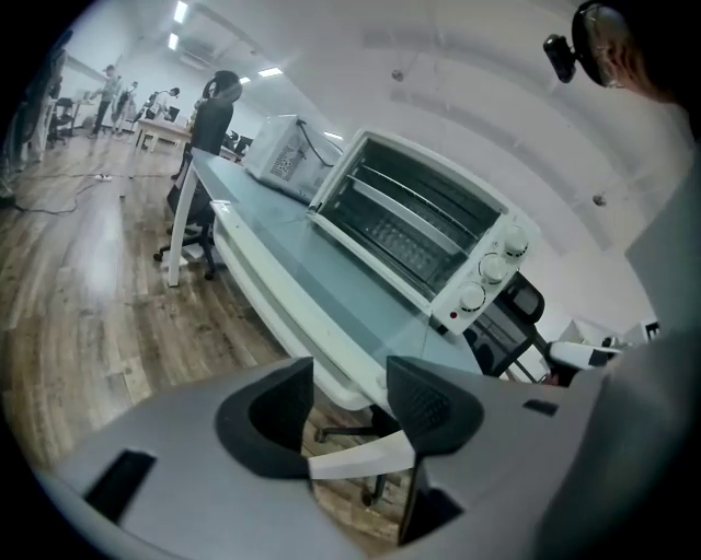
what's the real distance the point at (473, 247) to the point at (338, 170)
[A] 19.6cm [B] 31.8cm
B
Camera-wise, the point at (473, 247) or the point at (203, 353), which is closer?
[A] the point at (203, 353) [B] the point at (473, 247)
B
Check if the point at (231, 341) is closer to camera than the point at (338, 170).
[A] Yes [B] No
B
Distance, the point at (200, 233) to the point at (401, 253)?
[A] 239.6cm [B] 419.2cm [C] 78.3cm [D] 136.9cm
D
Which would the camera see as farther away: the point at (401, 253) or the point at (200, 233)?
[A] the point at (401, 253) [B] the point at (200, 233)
B
